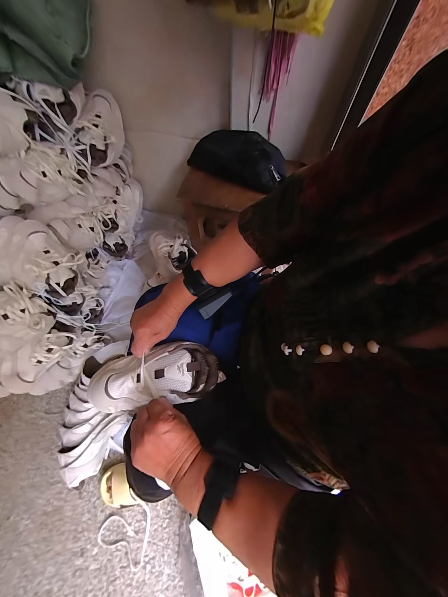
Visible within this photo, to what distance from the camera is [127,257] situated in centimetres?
98.1

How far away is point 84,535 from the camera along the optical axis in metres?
0.631

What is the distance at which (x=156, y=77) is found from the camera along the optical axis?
0.748 metres

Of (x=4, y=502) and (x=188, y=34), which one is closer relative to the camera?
(x=188, y=34)

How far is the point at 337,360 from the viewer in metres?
0.210

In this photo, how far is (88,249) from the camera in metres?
0.810

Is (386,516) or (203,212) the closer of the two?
(386,516)

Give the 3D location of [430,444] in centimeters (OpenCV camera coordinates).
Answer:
(14.1, 9.9, 14.6)

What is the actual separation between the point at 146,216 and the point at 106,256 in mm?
308

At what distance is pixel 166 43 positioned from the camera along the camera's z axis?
1.756 feet

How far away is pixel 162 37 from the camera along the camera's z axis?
550mm

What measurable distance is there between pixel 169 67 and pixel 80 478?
1.175 meters

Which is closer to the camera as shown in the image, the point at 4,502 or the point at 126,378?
the point at 126,378

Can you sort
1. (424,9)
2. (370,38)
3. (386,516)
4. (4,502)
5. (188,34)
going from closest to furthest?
(386,516)
(424,9)
(370,38)
(188,34)
(4,502)

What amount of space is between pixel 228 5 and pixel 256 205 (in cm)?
34.2

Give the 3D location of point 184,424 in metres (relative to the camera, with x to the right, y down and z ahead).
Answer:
(-0.057, 0.183, 0.310)

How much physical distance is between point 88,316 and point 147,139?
67.8cm

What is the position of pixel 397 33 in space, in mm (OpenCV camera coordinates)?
(275, -421, 340)

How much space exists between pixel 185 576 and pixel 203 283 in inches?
32.87

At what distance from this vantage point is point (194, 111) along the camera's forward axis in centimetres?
75.2

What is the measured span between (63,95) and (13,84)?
95 mm

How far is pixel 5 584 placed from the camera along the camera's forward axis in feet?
1.937

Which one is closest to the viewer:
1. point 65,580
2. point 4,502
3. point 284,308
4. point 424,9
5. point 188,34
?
point 284,308
